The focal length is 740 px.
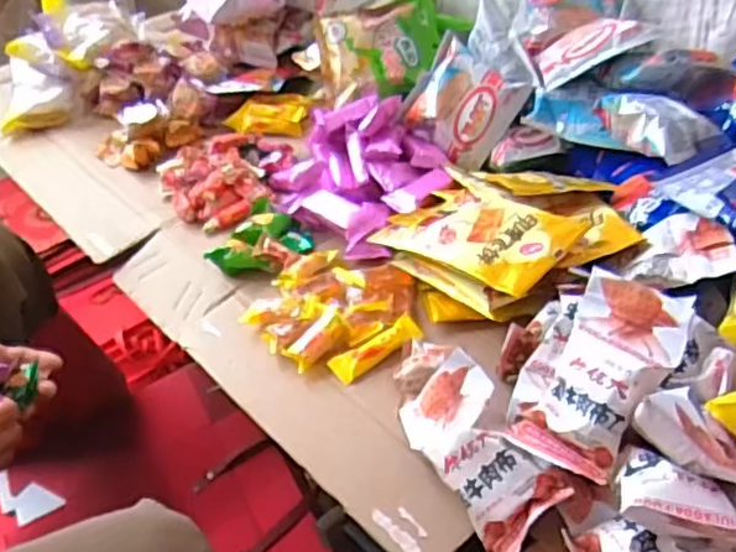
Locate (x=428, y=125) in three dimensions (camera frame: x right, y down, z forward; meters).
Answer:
(0.068, -0.168, 0.821)

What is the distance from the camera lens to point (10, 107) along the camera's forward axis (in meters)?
0.988

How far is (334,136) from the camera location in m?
0.803

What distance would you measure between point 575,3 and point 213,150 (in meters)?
0.457

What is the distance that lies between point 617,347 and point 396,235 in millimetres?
264

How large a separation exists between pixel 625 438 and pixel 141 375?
85.4 centimetres

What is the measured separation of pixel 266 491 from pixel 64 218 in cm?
38.8

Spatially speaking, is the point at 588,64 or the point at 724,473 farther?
the point at 588,64

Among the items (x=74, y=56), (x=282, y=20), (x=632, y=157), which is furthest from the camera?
(x=282, y=20)

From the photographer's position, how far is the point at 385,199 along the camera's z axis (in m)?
0.762

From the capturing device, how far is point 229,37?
105.5 cm

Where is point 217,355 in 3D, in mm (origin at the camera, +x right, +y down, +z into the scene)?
(-134, 71, 656)

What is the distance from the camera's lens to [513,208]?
664 mm

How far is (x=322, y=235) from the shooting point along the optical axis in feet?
2.515

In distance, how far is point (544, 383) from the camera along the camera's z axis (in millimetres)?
545

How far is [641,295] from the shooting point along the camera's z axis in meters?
0.493

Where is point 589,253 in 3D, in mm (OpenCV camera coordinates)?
(188, -19, 620)

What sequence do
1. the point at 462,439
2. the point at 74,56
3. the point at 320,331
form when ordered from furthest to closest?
1. the point at 74,56
2. the point at 320,331
3. the point at 462,439

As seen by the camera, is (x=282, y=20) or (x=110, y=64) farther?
(x=282, y=20)

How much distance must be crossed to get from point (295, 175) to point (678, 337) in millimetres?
435

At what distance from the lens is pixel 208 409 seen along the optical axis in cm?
95.2

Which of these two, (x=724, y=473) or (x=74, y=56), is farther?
(x=74, y=56)

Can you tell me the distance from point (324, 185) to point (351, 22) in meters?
0.233
